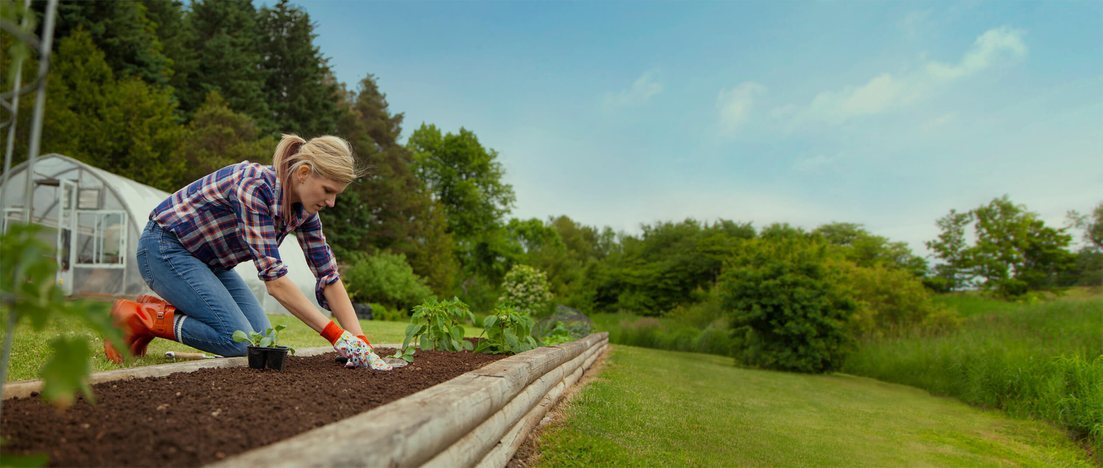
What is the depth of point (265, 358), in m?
2.459
